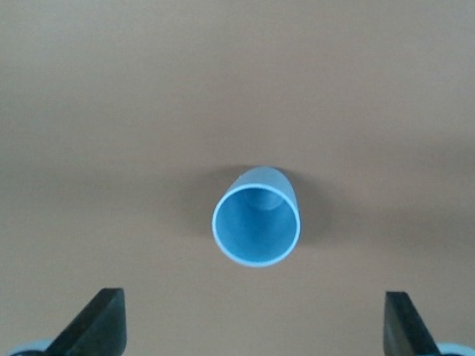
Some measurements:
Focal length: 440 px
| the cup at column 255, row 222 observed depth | 47.7 centimeters |
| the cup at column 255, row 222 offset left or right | 2.1 centimeters left |
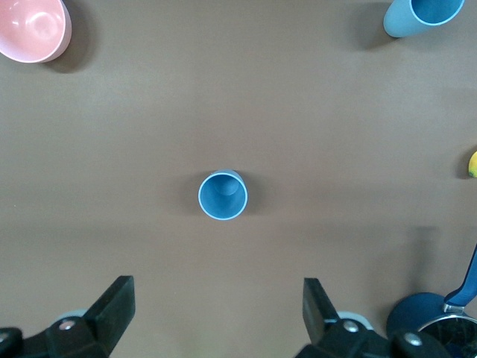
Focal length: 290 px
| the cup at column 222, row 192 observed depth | 56.6 centimeters |
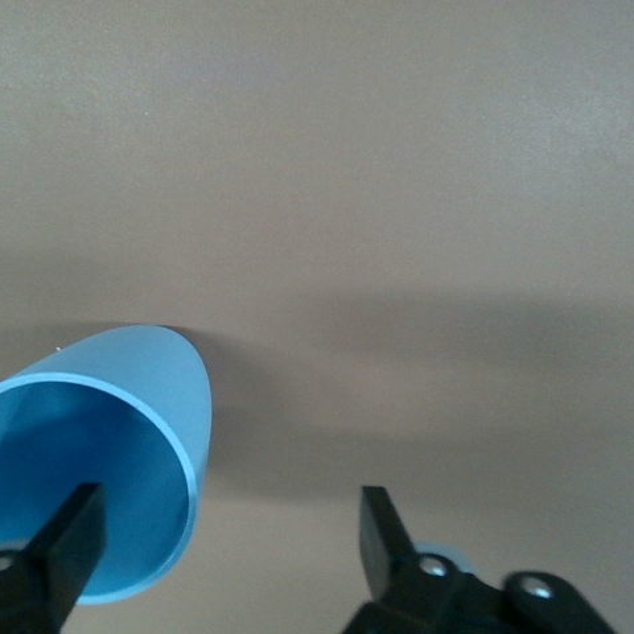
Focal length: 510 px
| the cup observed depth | 25.6 centimeters |
